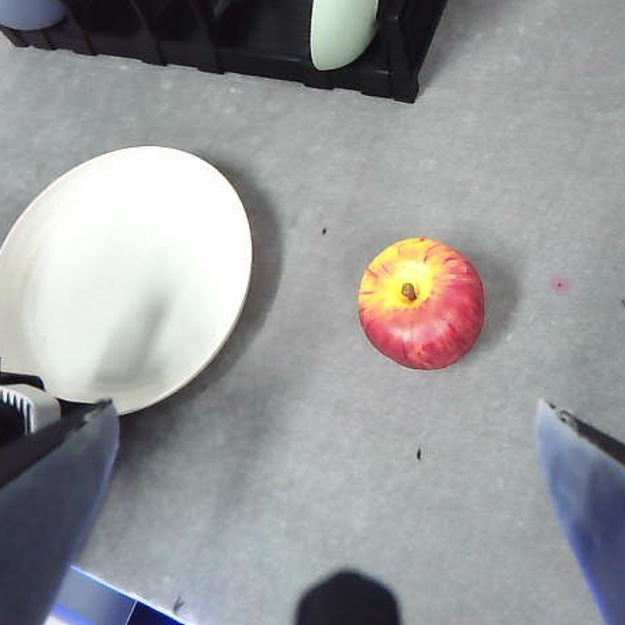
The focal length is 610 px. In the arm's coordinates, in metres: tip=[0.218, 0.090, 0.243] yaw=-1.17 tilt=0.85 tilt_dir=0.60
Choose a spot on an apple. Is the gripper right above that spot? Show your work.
Apple: pixel (421, 287)
Spot straight below the gripper: (430, 527)
Gap right in the image ~ 0.007 m
Gap up in the image ~ 0.116 m
Image right, in the arm's axes = (cos(yaw), sin(yaw)) = (cos(-1.17), sin(-1.17)) = (0.390, -0.921)
Image up, in the arm's axes = (-sin(yaw), cos(yaw)) = (0.921, 0.390)
Move = gap right * image right + gap up * image up = 0.007 * (0.390, -0.921) + 0.116 * (0.921, 0.390) = (0.110, 0.039) m
New position = tip + move = (0.218, 0.090) + (0.110, 0.039) = (0.328, 0.129) m
Length of the move = sqrt(0.110**2 + 0.039**2) = 0.117 m
Lined up (within 0.02 m)? 0.117 >= 0.02, so no
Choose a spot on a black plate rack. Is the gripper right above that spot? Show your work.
Black plate rack: pixel (214, 23)
Spot straight below the gripper: (430, 527)
Gap right in the image ~ -0.144 m
Gap up in the image ~ 0.370 m
Image right, in the arm's axes = (cos(yaw), sin(yaw)) = (cos(-1.17), sin(-1.17)) = (0.390, -0.921)
Image up, in the arm's axes = (-sin(yaw), cos(yaw)) = (0.921, 0.390)
Move = gap right * image right + gap up * image up = -0.144 * (0.390, -0.921) + 0.370 * (0.921, 0.390) = (0.285, 0.277) m
New position = tip + move = (0.218, 0.090) + (0.285, 0.277) = (0.503, 0.367) m
Length of the move = sqrt(0.285**2 + 0.277**2) = 0.397 m
Lined up (within 0.02 m)? 0.397 >= 0.02, so no
